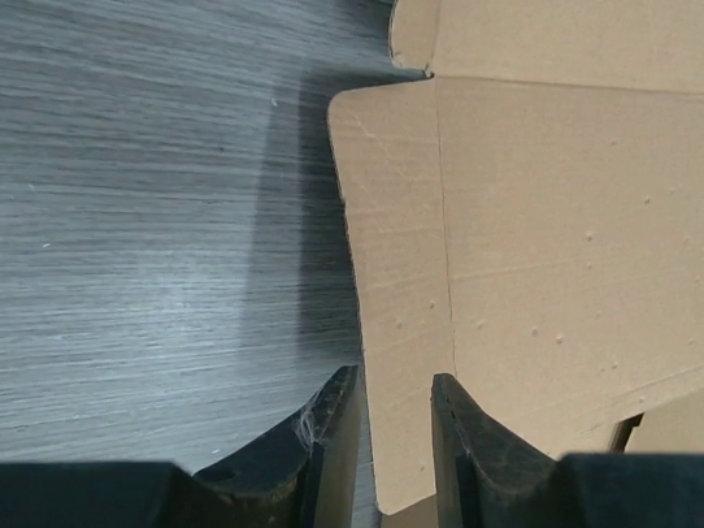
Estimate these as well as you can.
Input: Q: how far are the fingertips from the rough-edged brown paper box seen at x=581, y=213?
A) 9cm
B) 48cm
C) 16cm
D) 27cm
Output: C) 16cm
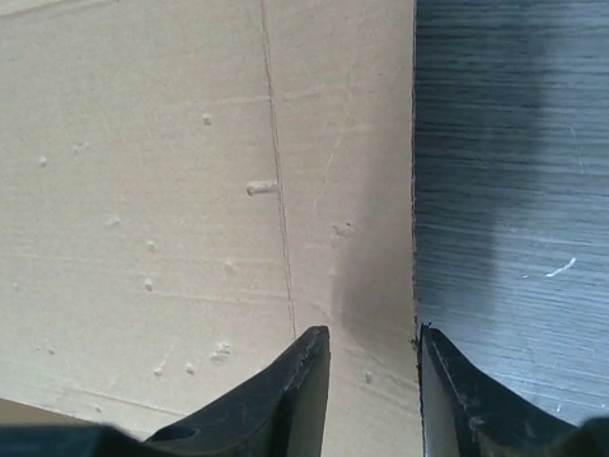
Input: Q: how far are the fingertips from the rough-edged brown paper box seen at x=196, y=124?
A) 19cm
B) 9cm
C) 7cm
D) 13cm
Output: B) 9cm
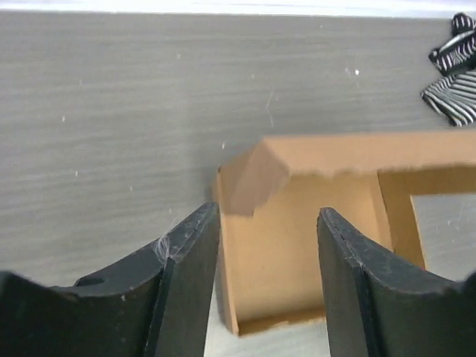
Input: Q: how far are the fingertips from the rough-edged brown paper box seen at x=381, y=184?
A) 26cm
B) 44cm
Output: B) 44cm
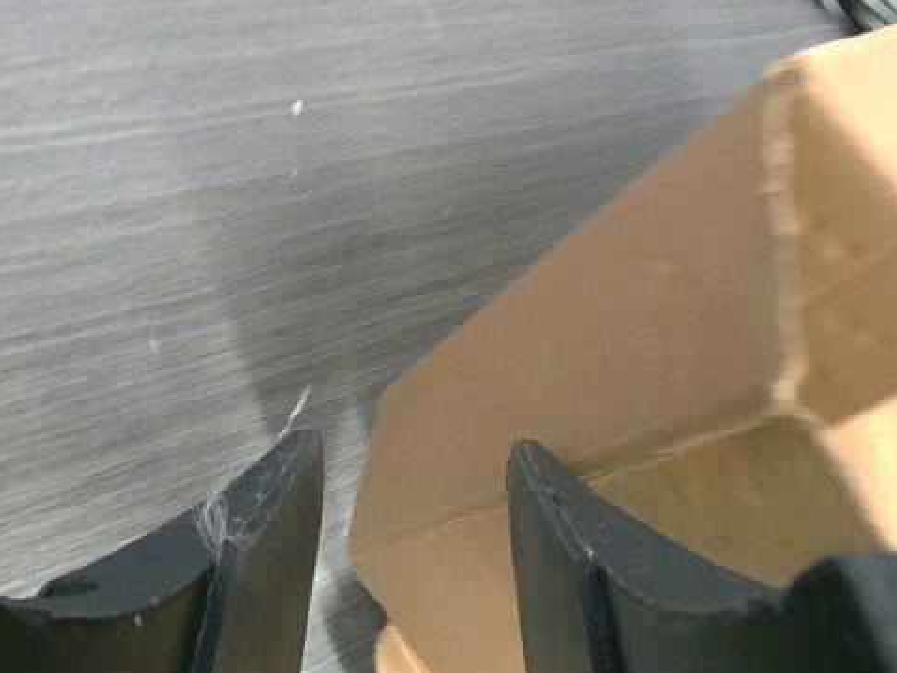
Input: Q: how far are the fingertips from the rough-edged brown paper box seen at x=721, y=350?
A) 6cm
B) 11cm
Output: A) 6cm
